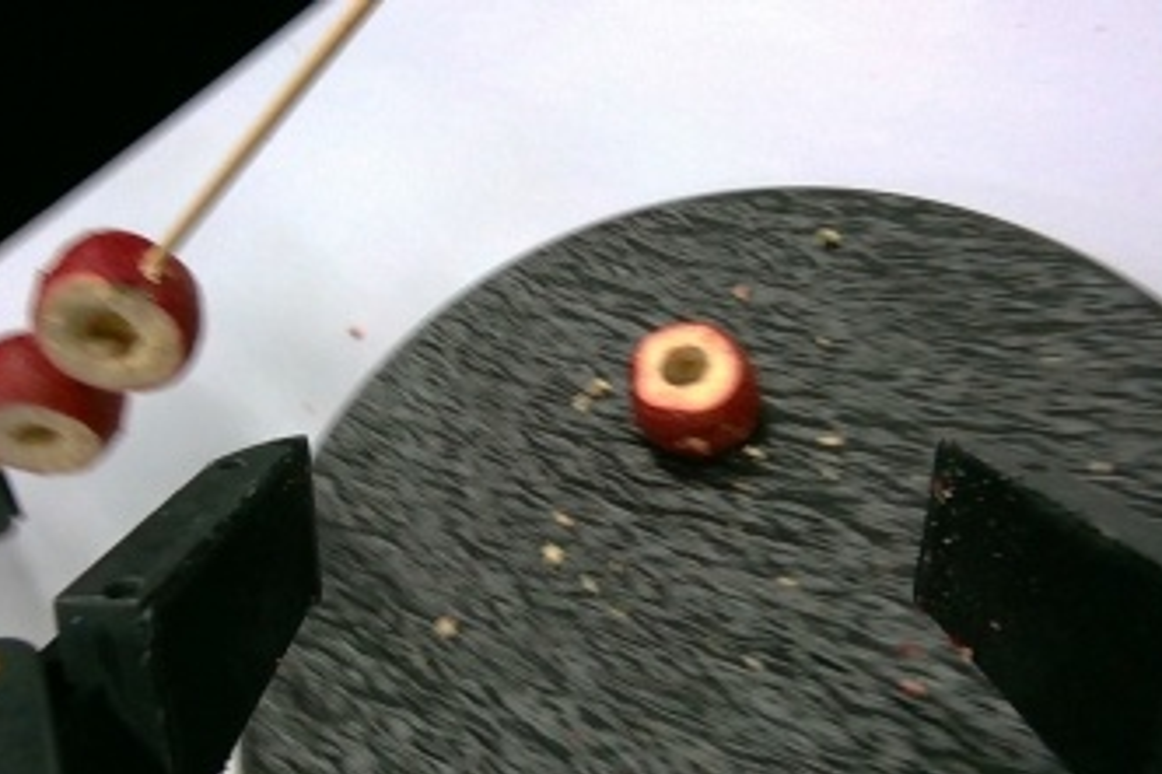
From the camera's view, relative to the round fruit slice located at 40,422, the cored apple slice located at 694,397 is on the right.
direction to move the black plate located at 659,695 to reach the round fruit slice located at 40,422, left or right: left
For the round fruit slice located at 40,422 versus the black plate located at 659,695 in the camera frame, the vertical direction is up.
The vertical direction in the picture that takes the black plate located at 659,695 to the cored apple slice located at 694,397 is up.
